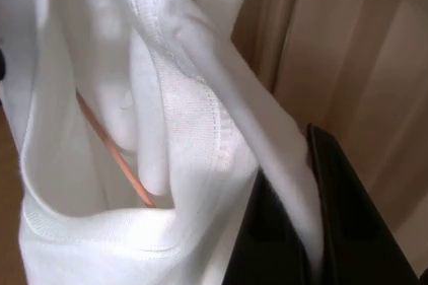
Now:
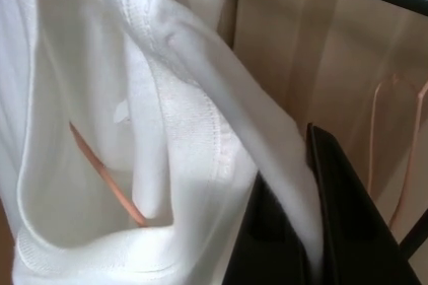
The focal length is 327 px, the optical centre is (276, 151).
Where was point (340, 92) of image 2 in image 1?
[404, 71]
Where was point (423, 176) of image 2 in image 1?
out of view
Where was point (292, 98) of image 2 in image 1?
[348, 78]
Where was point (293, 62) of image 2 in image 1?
[353, 38]
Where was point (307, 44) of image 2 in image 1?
[372, 18]
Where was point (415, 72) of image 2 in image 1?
out of view
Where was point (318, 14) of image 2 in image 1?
out of view
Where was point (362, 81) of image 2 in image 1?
out of view
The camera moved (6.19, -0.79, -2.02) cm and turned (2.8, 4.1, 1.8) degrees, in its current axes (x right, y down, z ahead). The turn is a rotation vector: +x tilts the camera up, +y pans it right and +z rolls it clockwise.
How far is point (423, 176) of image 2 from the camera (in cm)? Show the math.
Same point in image 1: out of view, so can't triangulate
Estimated depth ≈ 64.7 cm
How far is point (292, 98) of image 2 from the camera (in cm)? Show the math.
Same point in image 1: (348, 78)
Lens distortion: small
With the camera's turn undone = (348, 78) rotated by (-2.8, -4.1, -1.8) degrees = (321, 94)
Disparity in x = 321 − 292 = 29 px
Pixels from centre = 321 − 276 = 45 px
Depth = (focal length × move right − pixels from centre × move ahead) / disparity = (327 × 6.19 − 45 × (-2.02)) / 29 = (2024.13 − (-90.9)) / 29 = 2115.03 / 29 = 72.9 cm
